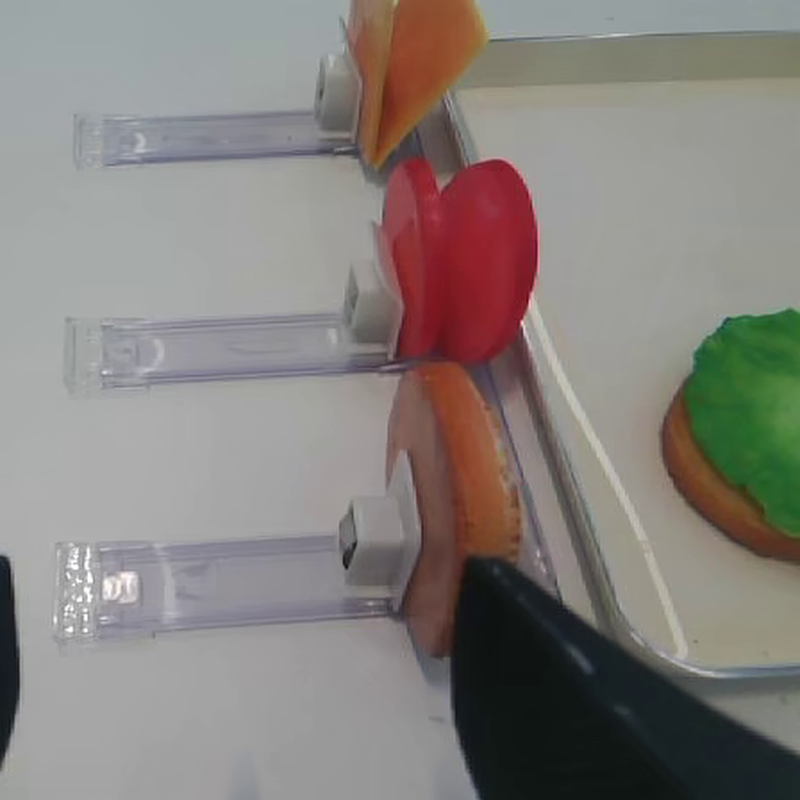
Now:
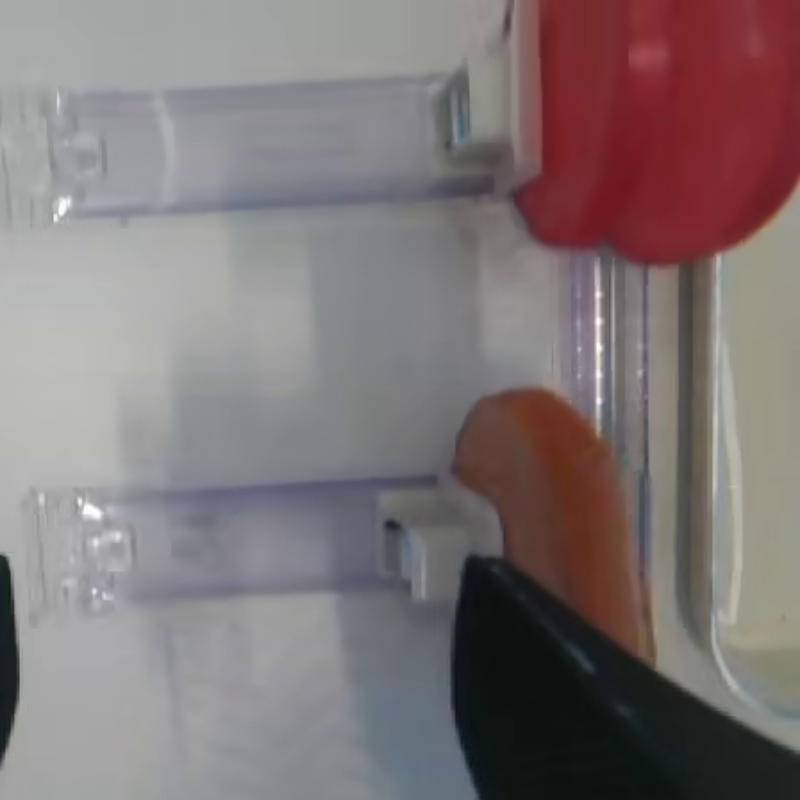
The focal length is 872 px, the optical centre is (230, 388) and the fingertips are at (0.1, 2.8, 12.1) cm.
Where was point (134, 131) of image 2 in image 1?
[157, 341]
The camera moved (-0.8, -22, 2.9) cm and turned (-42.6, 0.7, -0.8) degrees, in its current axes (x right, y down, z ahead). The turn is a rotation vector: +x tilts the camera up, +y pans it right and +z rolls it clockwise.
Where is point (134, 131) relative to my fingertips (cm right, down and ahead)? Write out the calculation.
Match in image 1: (157, 341)
Lens distortion: small
With the camera's turn undone = (157, 341) rotated by (42.6, -0.7, 0.8) degrees = (119, -508)
Disparity in y = -508 − 131 = -639 px
Pixels from centre = -508 − 388 = -896 px
Depth = (focal length × move down − pixels from centre × move ahead) / disparity = (872 × (-22) − (-896) × 2.9) / (-639) = (-19184 − (-2598.4)) / (-639) = -16585.6 / (-639) = 26.0 cm
Right of the camera = (x − centre x) × depth / focal length = (134 − 230) × 26.0 / 872 = -2.9 cm
Down from the camera = (y − centre y) × depth / focal length = (131 − 388) × 26.0 / 872 = -7.7 cm
Offset = (right, down, depth) − fingertips = (-2.9, -7.7, 26.0) − (0.1, 2.8, 12.1) = (-3.0, -10.5, 13.9) cm
Between the fingers? no
